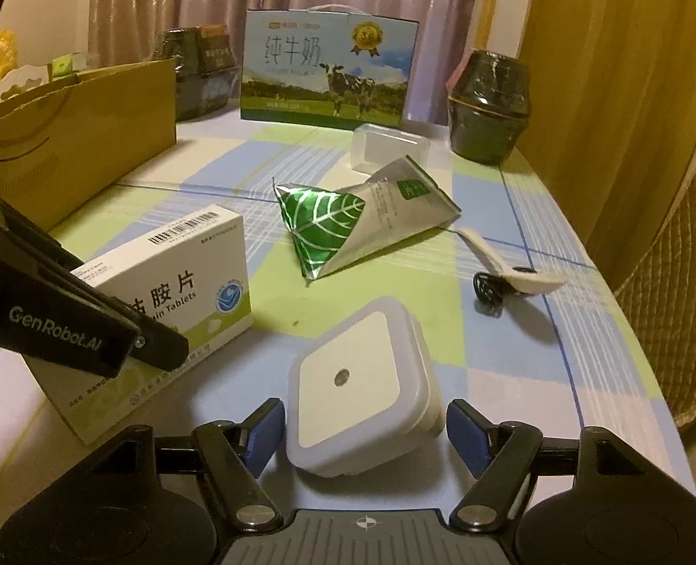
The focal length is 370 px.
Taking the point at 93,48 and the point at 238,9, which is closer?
the point at 238,9

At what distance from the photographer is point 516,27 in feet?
1.94

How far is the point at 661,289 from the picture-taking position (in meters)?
0.60

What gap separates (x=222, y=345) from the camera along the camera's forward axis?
202 mm

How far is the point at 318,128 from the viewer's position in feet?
1.88

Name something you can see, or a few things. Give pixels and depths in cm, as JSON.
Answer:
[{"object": "cow", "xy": [328, 69], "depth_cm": 52.1}, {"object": "white plastic spoon", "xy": [535, 282], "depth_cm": 21.6}, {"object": "brown cardboard box", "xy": [73, 133], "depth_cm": 28.0}, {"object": "small translucent plastic box", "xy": [390, 149], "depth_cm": 40.5}, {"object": "dark pot", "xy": [491, 110], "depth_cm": 46.8}, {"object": "white square night light", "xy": [361, 385], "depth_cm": 12.2}]

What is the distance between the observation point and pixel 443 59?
124.9 cm

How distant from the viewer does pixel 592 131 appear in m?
0.63

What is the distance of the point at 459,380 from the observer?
0.658ft

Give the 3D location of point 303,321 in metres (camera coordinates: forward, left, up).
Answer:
(0.227, 0.027, -0.023)

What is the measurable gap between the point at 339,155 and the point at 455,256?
24.0cm

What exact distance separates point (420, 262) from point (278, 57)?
1.459 ft

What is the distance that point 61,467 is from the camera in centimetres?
12.4

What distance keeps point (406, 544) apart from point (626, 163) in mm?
909

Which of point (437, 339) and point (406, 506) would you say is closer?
point (406, 506)

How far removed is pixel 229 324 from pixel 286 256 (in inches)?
3.76

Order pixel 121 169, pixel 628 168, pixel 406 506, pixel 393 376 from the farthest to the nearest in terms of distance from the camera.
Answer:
pixel 628 168
pixel 121 169
pixel 406 506
pixel 393 376

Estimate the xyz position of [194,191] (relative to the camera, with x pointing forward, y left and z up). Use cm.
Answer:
(36.0, 15.8, 9.5)
